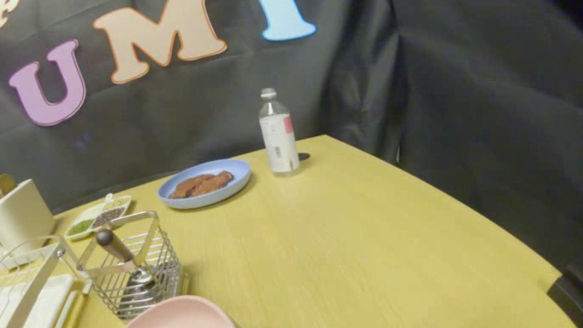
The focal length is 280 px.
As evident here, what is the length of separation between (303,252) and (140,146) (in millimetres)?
708

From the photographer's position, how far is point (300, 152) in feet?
2.15

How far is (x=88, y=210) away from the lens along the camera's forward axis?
566 millimetres

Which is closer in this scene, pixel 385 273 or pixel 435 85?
pixel 385 273

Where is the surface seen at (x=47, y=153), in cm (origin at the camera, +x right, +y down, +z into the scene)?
(-82.1, -10.9, 69.5)

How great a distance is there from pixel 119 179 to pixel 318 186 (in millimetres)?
688

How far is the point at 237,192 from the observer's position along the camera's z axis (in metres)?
0.52

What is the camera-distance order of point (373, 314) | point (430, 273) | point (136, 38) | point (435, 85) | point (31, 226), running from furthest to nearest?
point (435, 85), point (136, 38), point (31, 226), point (430, 273), point (373, 314)

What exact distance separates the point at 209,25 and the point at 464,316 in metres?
0.96

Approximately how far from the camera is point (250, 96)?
0.83 m

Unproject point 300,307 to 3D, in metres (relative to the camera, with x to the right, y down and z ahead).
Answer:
(0.012, 0.164, 0.247)

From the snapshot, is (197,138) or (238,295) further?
(197,138)

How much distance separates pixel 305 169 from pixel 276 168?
59 millimetres

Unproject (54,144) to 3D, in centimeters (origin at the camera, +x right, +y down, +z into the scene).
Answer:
(-78.0, -14.1, 70.0)

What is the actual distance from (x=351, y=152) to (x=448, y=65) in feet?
1.69

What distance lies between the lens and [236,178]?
1.888 ft

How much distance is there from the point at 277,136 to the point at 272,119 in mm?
38

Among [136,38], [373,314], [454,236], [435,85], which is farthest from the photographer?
[435,85]

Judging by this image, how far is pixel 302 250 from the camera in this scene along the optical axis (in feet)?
1.12

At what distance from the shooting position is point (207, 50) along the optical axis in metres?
0.77

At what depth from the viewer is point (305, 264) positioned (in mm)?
315

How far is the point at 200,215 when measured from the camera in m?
0.46

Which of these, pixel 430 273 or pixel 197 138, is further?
pixel 197 138
